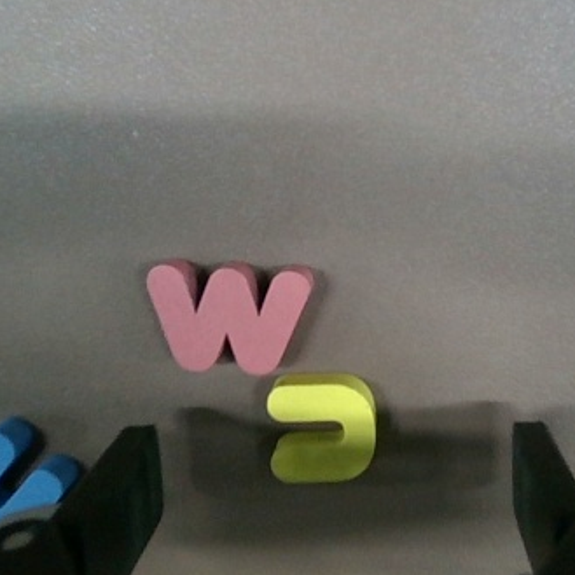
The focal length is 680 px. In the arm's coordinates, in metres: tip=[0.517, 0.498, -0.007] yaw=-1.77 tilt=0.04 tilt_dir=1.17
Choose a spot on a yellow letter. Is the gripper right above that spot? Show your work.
Yellow letter: pixel (301, 399)
Where the gripper would land: (337, 439)
Offset right in the picture ≈ -0.006 m
Offset up in the picture ≈ 0.015 m
Picture right, in the arm's axes = (cos(yaw), sin(yaw)) = (cos(-1.77), sin(-1.77)) = (-0.198, -0.980)
Picture up, in the arm's axes = (-sin(yaw), cos(yaw)) = (0.980, -0.198)
Move = offset right * picture right + offset up * picture up = -0.006 * (-0.198, -0.980) + 0.015 * (0.980, -0.198) = (0.016, 0.003) m
New position = tip + move = (0.517, 0.498) + (0.016, 0.003) = (0.533, 0.501) m
Distance to move = sqrt(0.016^2 + 0.003^2) = 0.016 m
Lined up (within 0.02 m)? 0.016 < 0.02, so yes
